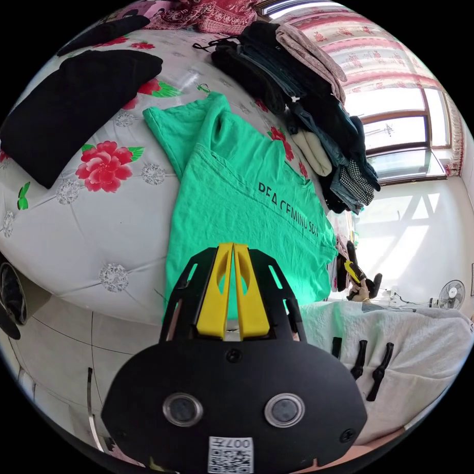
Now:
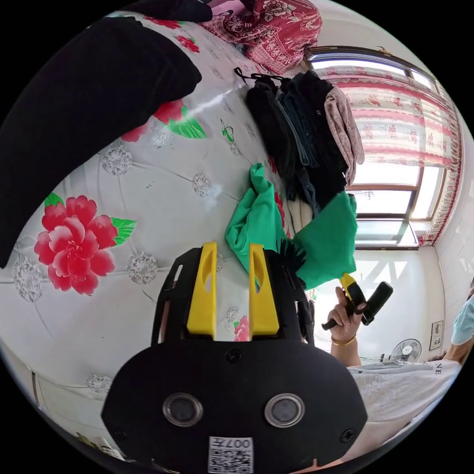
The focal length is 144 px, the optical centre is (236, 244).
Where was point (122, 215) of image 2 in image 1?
[135, 145]
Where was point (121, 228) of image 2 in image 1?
[135, 151]
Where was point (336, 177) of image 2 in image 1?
[328, 99]
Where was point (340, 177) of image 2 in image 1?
[331, 98]
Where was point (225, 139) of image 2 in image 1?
[202, 92]
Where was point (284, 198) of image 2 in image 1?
[286, 132]
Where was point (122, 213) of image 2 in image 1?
[134, 144]
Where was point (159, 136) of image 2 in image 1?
[148, 102]
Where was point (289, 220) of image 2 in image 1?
[298, 153]
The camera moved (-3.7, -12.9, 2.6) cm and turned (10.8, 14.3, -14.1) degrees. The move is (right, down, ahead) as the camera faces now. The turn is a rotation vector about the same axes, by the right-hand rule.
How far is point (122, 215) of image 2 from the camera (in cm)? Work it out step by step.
In image 1: (135, 145)
Lens distortion: too large to triangulate
Estimated depth ≈ 11.7 cm
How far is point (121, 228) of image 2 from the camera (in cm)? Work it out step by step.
In image 1: (135, 151)
Lens distortion: too large to triangulate
Estimated depth ≈ 11.6 cm
